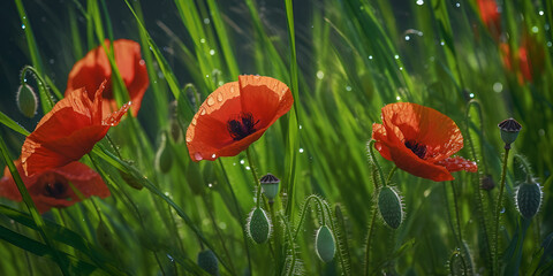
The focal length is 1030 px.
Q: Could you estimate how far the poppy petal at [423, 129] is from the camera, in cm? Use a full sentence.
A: The poppy petal at [423, 129] has a depth from the camera of 53.9 cm.
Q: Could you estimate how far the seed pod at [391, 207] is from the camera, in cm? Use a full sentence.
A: The seed pod at [391, 207] has a depth from the camera of 51.9 cm.
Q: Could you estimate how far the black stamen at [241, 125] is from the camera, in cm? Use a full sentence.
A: The black stamen at [241, 125] has a depth from the camera of 55.3 cm.
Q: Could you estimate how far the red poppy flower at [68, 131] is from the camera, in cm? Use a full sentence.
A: The red poppy flower at [68, 131] has a depth from the camera of 51.7 cm.
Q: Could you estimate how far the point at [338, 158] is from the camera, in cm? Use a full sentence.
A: The point at [338, 158] has a depth from the camera of 68.0 cm.
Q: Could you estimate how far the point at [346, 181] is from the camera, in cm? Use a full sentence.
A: The point at [346, 181] has a depth from the camera of 66.5 cm.
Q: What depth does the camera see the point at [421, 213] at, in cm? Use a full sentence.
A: The scene depth at the point at [421, 213] is 64.6 cm.
